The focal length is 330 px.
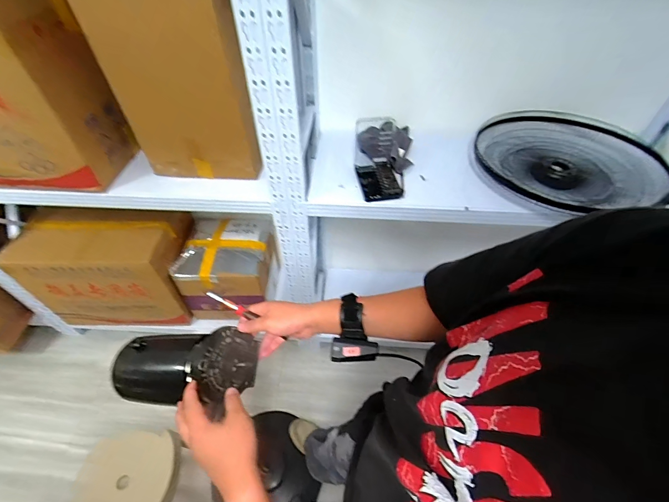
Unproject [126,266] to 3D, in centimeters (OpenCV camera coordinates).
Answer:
(-75.1, 5.7, 120.0)

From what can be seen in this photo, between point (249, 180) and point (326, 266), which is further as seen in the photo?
point (326, 266)

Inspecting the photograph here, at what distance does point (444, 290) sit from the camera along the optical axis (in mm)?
428

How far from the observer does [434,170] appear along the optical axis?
3.280ft

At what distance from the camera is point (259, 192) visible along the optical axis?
39.74 inches

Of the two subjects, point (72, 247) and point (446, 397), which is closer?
point (446, 397)

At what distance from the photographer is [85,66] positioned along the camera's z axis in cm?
84.7

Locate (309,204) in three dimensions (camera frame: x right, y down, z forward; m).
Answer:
(-0.069, -0.131, 0.929)

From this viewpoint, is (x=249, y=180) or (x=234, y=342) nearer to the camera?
(x=234, y=342)

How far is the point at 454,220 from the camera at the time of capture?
93.4 cm

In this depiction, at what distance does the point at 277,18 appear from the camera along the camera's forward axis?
0.600 metres

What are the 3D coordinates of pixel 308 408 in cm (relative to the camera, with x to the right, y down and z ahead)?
(-11.1, 67.4, 142.7)

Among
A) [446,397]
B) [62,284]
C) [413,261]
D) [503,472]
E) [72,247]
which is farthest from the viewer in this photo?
[413,261]

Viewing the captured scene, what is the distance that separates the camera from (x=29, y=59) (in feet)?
2.361

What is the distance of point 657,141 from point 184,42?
59.09 inches

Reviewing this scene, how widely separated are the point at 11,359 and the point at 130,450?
116.7 cm

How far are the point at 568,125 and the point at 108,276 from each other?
169.1 cm

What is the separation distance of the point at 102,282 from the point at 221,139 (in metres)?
0.802

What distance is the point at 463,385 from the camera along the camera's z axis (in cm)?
27.9

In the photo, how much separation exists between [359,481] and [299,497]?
79 mm

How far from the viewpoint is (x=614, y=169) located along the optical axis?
983 millimetres

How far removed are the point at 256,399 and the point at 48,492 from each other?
791 millimetres

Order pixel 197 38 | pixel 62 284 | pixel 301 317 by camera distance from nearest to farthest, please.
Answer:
pixel 301 317
pixel 197 38
pixel 62 284
